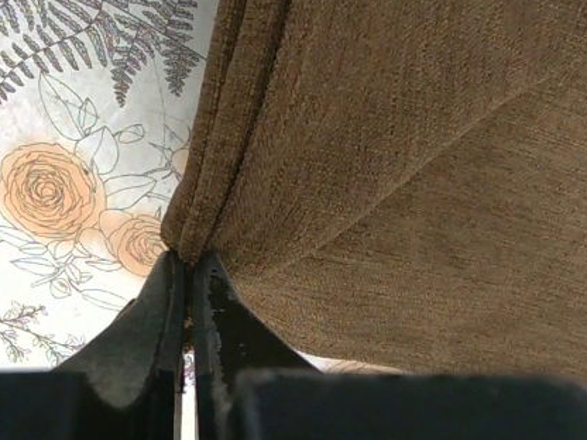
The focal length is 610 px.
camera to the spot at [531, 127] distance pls 0.196 metres
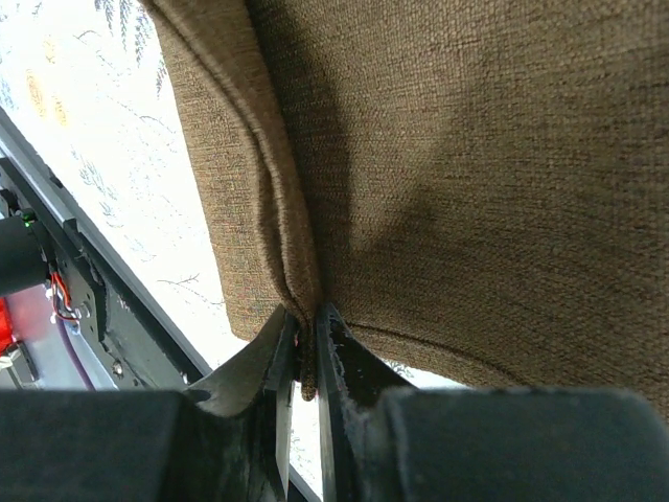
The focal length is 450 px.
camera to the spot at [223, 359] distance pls 0.237 metres
